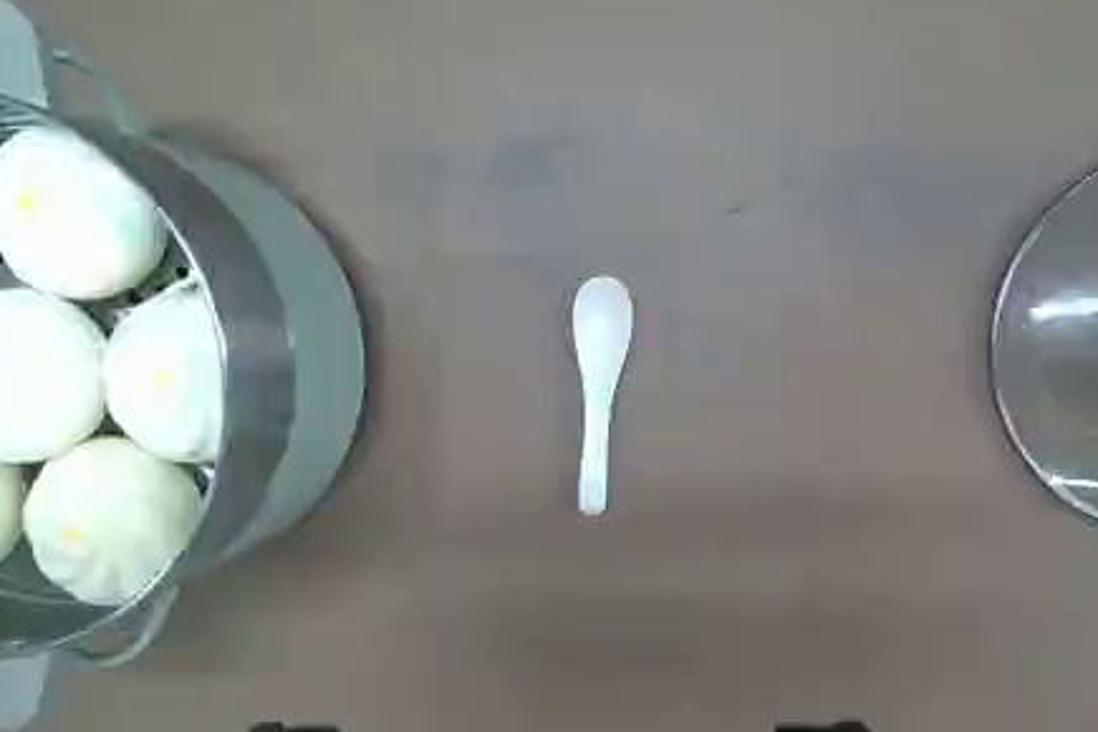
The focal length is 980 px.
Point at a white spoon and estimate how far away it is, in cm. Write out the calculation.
Position in the image: (604, 314)
Endpoints: (603, 276), (603, 508)
Span in pixels = 508 - 276 = 232 px
Actual span ~ 14.3 cm
Distance from the camera = focal length * actual span / span in pixels = 980 * 14.3 / 232 = 60.4 cm
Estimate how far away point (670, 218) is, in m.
0.589
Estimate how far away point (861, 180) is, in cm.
58.5
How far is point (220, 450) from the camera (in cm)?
39.7
